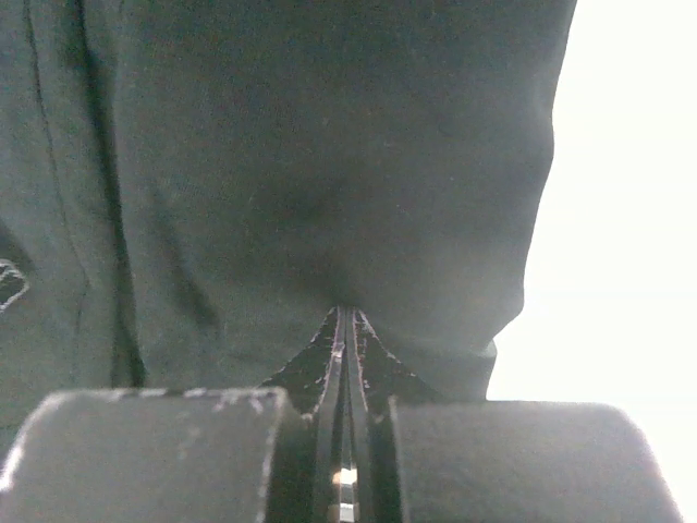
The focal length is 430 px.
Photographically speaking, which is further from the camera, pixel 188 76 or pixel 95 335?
pixel 95 335

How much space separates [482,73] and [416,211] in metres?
0.047

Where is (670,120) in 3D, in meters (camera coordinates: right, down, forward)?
(0.106, -0.047, 0.134)

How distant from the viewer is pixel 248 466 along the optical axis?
1.15 inches

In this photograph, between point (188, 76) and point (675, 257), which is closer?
point (188, 76)

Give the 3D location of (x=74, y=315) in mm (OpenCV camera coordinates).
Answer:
(-103, 19, 159)

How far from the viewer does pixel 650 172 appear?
140mm

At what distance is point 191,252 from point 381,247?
0.067 m

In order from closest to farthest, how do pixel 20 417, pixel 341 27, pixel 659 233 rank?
pixel 341 27
pixel 659 233
pixel 20 417

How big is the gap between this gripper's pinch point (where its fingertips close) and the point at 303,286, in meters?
0.017

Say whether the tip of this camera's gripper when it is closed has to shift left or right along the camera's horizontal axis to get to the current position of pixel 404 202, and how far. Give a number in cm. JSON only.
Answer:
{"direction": "right", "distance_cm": 2.1}

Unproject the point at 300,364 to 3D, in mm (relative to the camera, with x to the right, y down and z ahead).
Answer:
(-10, 22, 94)

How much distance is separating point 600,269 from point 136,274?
17.0 cm

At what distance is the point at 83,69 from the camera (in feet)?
0.431

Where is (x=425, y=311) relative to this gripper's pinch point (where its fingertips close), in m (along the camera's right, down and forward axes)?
(0.031, -0.001, 0.006)

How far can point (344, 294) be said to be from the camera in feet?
0.499

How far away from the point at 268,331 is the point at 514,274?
9.5 cm

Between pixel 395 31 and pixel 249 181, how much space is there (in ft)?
0.211

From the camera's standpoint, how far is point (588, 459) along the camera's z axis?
0.095 feet

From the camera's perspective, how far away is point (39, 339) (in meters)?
0.165

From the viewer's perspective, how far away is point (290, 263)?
0.149m

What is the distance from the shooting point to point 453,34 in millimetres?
122

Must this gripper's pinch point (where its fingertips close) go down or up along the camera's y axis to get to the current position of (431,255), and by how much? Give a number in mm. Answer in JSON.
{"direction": "up", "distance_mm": 21}

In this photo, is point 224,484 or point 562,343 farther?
point 562,343

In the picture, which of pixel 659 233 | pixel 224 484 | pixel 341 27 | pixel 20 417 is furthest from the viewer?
pixel 20 417

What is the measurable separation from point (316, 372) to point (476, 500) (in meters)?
0.063

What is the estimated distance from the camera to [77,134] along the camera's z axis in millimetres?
136
